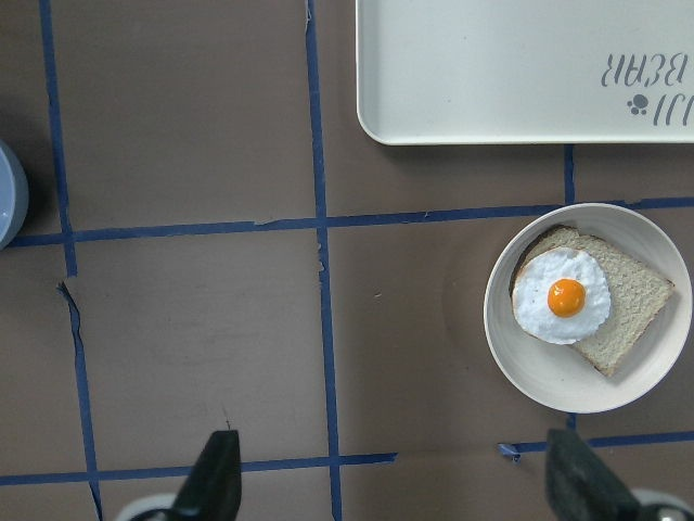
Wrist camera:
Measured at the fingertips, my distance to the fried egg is fourteen inches.
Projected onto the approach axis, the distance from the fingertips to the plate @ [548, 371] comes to thirteen inches.
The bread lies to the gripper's right.
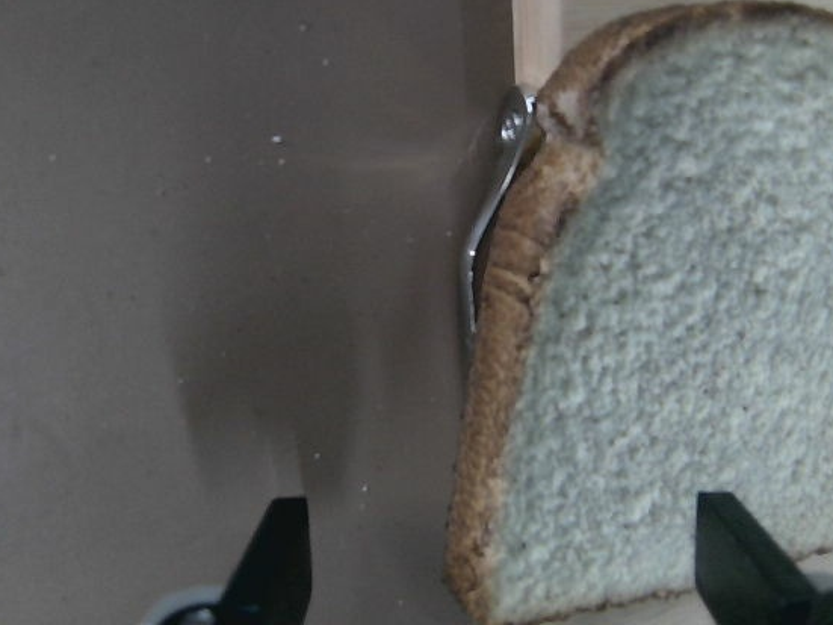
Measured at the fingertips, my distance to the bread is three inches.
